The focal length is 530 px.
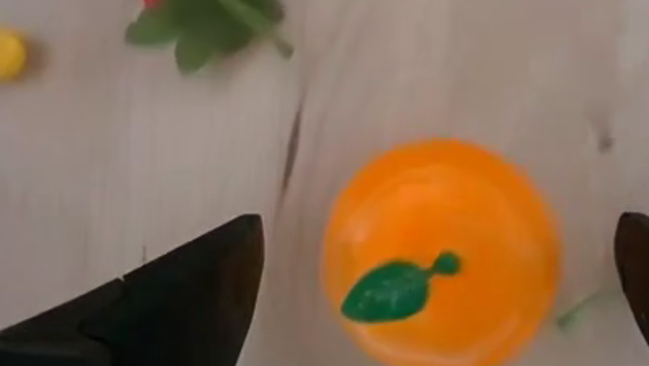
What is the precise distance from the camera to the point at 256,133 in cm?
14.6

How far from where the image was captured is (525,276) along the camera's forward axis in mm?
98

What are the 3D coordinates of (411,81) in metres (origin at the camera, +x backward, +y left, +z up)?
(-0.144, -0.025, 0.028)

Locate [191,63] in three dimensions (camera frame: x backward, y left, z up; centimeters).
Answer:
(-13.4, 3.3, 3.0)

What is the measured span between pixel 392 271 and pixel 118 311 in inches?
1.95

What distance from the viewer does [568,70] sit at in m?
0.14

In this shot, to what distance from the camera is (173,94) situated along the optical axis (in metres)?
0.15

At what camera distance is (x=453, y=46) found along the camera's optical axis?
5.64 inches

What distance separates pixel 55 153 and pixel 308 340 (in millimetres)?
85

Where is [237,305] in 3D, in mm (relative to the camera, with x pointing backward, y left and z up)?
(-96, 15, -22)

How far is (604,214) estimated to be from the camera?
5.50 inches

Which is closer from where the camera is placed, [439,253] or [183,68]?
[439,253]

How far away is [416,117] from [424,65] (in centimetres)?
1.5

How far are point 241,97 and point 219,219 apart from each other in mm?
34

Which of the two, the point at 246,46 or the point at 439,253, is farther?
the point at 246,46

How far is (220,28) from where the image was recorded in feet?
0.42

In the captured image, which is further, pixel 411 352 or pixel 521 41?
pixel 521 41

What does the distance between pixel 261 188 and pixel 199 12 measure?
4.9 cm

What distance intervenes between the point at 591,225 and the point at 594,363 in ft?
0.12

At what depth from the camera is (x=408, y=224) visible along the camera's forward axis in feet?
0.34

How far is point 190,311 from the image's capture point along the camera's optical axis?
0.260 feet
